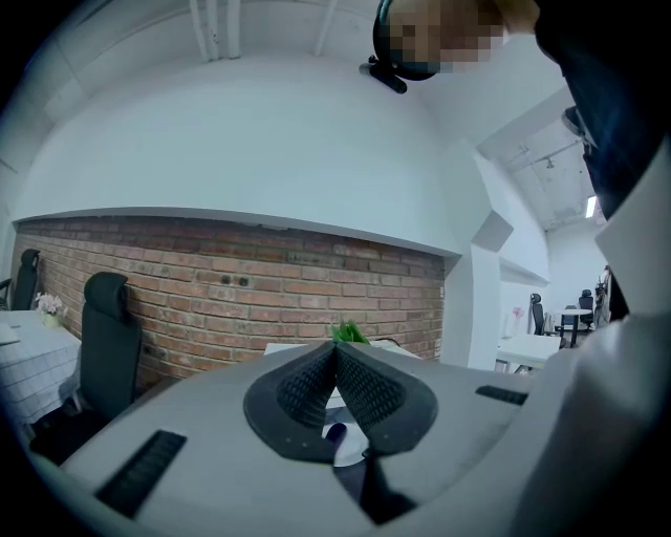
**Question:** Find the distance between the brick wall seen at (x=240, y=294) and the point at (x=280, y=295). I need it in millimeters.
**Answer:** I'd say 155 mm.

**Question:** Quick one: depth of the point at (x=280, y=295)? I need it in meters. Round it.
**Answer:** The point at (x=280, y=295) sits about 0.59 m away.

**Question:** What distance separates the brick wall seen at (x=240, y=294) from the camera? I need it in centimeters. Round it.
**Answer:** I'd estimate 55 cm.

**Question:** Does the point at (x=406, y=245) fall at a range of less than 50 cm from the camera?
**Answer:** no

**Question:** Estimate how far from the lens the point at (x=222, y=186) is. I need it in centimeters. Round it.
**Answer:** Estimated at 45 cm.

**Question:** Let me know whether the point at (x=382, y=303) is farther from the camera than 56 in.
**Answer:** no

